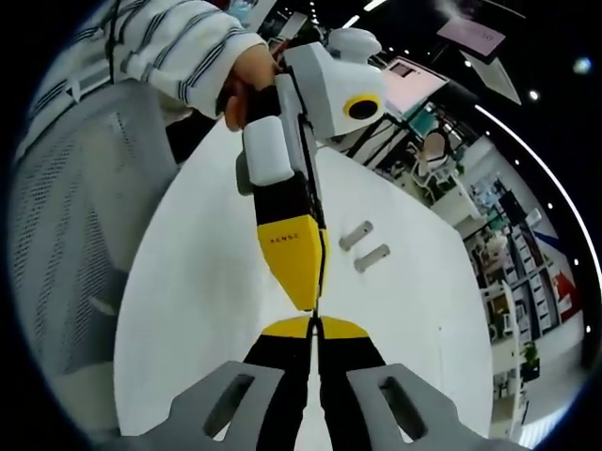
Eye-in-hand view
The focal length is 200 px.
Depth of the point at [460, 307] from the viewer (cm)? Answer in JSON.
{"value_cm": 47.4}

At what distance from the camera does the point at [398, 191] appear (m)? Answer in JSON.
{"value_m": 0.629}

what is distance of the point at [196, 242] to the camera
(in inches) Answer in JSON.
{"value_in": 8.4}

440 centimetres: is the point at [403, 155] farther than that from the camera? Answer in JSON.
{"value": false}

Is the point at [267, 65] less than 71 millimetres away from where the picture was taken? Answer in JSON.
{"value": false}

